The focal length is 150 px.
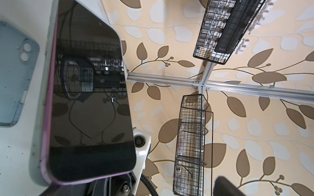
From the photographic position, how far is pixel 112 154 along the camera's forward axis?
0.344 ft

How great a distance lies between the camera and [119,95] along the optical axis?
125 millimetres

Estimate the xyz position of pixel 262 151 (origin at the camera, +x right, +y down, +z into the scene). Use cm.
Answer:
(46.0, 22.1, 70.1)

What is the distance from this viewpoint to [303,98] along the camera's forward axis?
0.789m

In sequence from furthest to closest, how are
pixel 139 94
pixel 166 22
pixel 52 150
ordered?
pixel 139 94 → pixel 166 22 → pixel 52 150

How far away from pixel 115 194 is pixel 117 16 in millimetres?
573

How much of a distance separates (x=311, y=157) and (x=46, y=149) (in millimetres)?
959

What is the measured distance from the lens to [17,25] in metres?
0.232

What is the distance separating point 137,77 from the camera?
0.864 metres

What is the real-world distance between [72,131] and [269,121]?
2.928 ft

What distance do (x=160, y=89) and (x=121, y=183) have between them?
2.344 feet

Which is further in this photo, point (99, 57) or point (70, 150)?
point (99, 57)

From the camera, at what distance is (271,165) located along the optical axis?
26.67 inches

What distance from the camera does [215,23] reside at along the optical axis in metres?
0.349

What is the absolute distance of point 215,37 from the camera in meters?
0.379

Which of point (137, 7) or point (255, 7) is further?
point (137, 7)

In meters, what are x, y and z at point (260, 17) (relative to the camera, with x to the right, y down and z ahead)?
(0.198, -0.145, 0.313)

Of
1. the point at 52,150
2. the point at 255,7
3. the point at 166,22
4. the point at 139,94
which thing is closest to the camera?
the point at 52,150

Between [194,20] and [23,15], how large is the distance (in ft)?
1.570

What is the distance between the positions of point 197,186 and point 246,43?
0.513m

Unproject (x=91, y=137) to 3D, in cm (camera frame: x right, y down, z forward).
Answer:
(-4.3, 2.4, 9.3)

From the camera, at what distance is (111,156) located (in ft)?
0.341

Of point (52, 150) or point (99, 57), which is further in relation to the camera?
point (99, 57)
